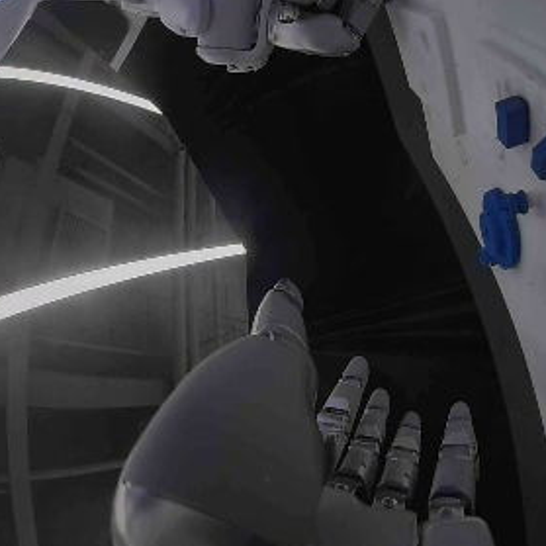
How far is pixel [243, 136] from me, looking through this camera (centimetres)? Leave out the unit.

125

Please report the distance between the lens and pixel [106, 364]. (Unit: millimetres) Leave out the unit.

2006

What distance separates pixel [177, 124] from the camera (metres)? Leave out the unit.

1.31

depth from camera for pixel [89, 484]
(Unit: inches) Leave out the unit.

66

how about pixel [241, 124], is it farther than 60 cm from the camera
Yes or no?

Yes.

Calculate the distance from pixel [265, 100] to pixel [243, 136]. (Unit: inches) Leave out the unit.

7

